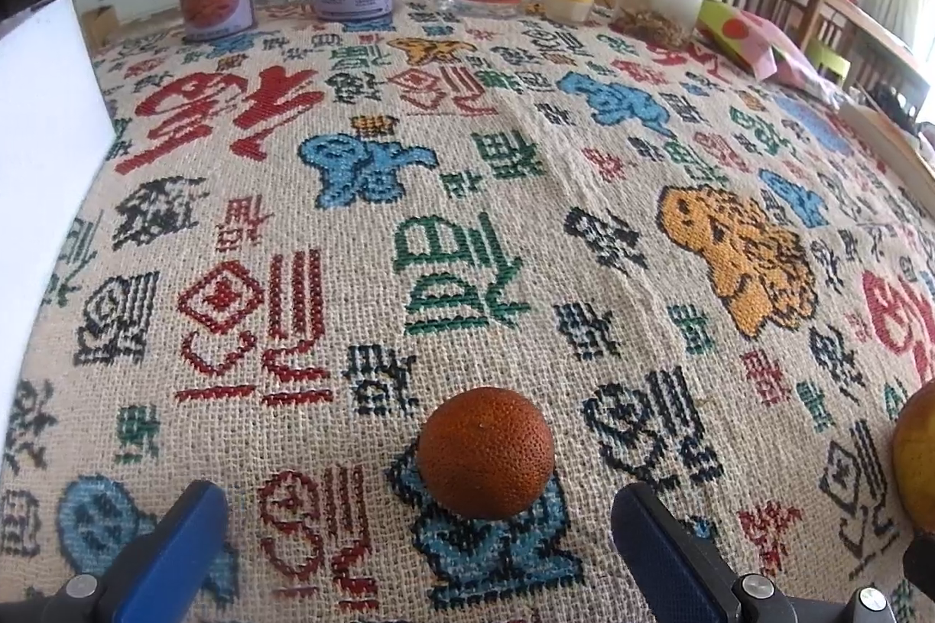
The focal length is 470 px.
Q1. How far should the jaws open to grab the small orange near (485,454)? I need it in cm.
A1. 3.1

Q2. Give me the depth of the small orange near (485,454). I need it in cm.
A2. 10.0

